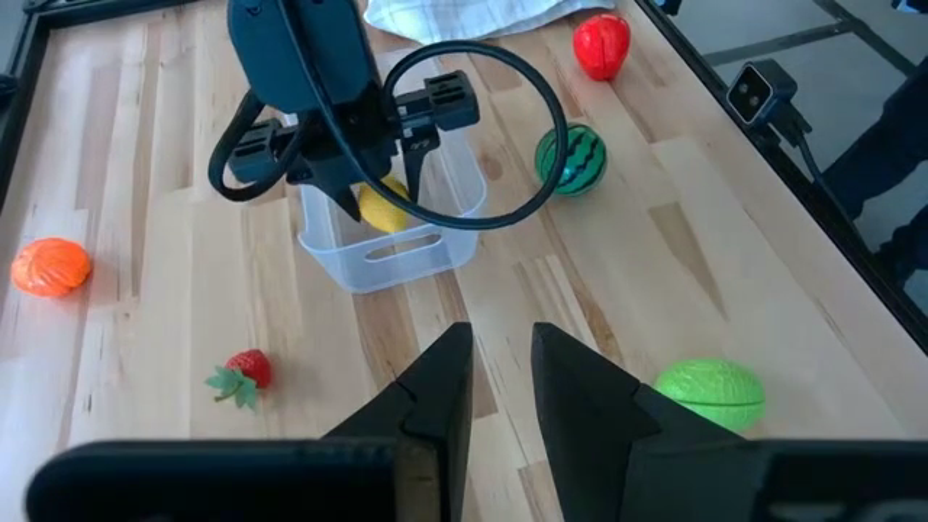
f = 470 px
Is the strawberry seen at <242, 377> closer to the image's right edge than to its left edge?
No.

If this photo were printed as a transparency, would the strawberry seen at <242, 377> appear on the left or right when viewed face-down?
Right.

Looking at the front of a transparency of this image, is the lemon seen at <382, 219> on the right or left of the striped watermelon?
Left.

Counting pixel rows from the top of the image, which of the lemon or the strawberry seen at <242, 377> has the lower row index?
The lemon.

Which way would a fan aimed from the lemon at the striped watermelon push the air, right or left as seen by the camera?
Right.

